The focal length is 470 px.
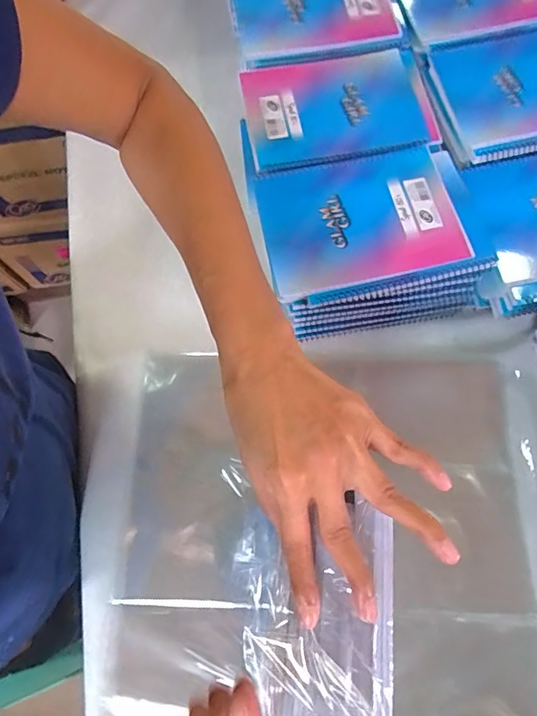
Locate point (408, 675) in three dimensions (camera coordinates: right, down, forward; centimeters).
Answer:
(12.8, 29.0, 43.0)

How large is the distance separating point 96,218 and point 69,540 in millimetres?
387

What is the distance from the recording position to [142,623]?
444 millimetres

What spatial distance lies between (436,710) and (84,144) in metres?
0.723

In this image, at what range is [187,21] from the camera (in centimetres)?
89.6

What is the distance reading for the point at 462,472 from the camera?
0.487 m

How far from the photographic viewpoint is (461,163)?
54.0 cm

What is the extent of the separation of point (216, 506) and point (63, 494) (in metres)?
0.146

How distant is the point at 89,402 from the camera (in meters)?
0.514

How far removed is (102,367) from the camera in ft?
1.744

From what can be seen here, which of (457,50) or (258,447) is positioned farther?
(457,50)

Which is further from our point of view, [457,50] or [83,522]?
[457,50]

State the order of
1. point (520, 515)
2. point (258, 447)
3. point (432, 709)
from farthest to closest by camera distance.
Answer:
point (520, 515), point (432, 709), point (258, 447)

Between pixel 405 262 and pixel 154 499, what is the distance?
352 mm

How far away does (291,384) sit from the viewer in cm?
28.0

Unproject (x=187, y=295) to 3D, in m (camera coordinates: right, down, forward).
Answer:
(-0.093, -0.071, 0.536)

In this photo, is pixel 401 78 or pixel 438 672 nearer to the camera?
pixel 438 672

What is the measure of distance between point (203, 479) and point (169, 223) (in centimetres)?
27.1

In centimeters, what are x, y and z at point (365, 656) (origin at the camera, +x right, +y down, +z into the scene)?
(5.4, 16.5, 26.1)

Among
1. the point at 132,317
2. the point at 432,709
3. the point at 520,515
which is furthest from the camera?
the point at 132,317

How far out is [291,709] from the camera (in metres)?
0.258

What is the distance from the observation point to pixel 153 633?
0.441m

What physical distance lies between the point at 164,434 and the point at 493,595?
0.360m
